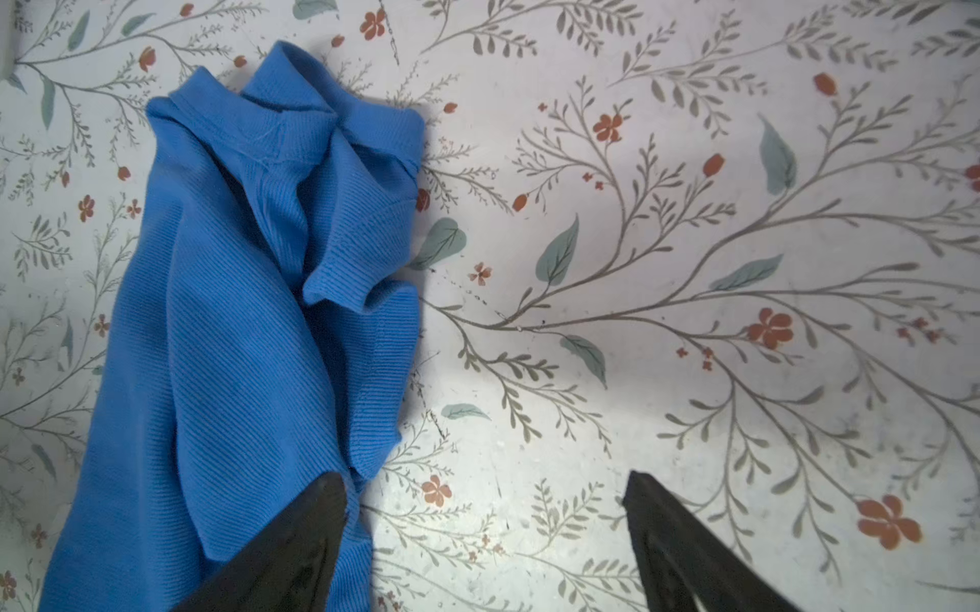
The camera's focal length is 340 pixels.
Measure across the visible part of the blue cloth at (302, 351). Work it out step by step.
Real span ≈ 15.5 cm
Opposite edges: (112, 317), (408, 370)
Apparent span = √((408 − 112)² + (370 − 317)²) = 301 px
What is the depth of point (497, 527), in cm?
16.0
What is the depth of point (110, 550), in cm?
17.7
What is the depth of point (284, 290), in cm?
16.0
